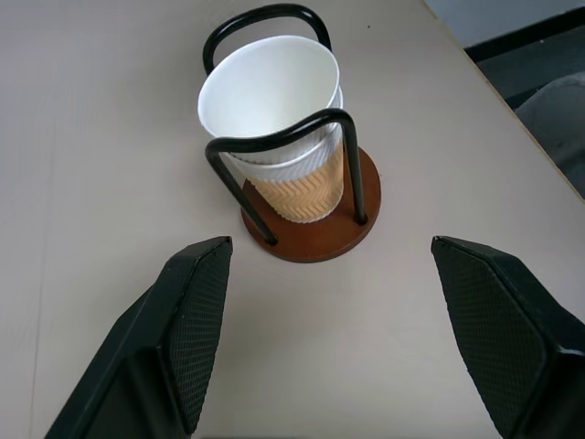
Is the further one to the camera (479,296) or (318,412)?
(318,412)

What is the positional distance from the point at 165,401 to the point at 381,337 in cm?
17.7

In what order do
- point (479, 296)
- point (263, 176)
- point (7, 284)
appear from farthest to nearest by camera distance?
point (7, 284) → point (263, 176) → point (479, 296)

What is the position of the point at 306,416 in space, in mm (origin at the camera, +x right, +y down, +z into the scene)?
(8, 115, 210)

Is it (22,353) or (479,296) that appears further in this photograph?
(22,353)

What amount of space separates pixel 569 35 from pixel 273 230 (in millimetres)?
1205

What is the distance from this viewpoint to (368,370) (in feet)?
0.698

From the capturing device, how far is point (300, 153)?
6.55 inches

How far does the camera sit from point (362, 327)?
22.4 cm

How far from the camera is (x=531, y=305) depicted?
0.065 meters

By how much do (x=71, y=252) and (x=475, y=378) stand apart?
1.031 ft

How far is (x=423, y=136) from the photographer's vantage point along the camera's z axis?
269 millimetres

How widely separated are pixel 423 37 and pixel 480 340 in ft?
1.001

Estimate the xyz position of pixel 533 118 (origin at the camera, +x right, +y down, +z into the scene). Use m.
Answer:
(0.274, -0.117, 0.405)

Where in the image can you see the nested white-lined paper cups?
(275, 128)

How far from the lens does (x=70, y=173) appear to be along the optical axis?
336 mm

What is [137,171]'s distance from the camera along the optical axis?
0.316 m

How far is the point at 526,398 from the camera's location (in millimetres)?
64
